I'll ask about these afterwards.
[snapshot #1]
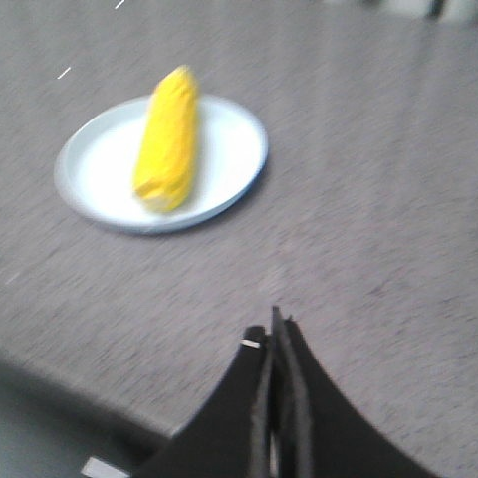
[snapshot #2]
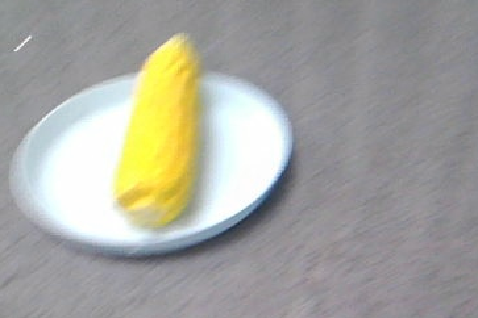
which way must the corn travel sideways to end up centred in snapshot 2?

Right.

